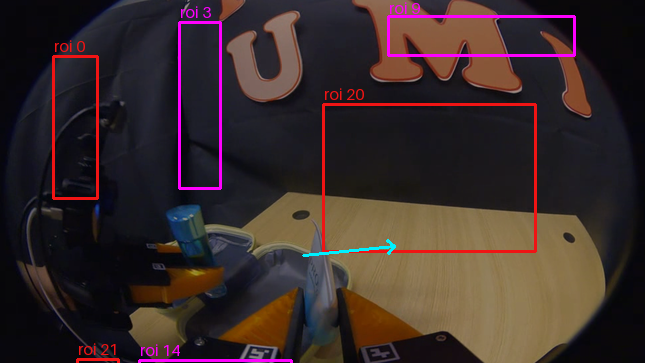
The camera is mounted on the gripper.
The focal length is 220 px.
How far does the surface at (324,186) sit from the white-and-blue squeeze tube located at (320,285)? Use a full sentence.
A string stretched from the white-and-blue squeeze tube located at (320,285) to the surface at (324,186) would measure 555 millimeters.

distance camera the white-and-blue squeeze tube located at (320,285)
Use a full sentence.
The range from the camera to the white-and-blue squeeze tube located at (320,285) is 113 millimeters.

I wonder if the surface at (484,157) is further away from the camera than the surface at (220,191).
No.

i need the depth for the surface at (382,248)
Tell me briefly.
The surface at (382,248) sits 439 millimeters from the camera.

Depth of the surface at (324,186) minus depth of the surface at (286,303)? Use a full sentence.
The range offset of the surface at (324,186) beyond the surface at (286,303) is 555 millimeters.

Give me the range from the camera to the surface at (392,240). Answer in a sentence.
The camera's distance to the surface at (392,240) comes out to 458 millimeters.

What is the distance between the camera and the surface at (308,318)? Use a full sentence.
The surface at (308,318) has a depth from the camera of 105 millimeters.

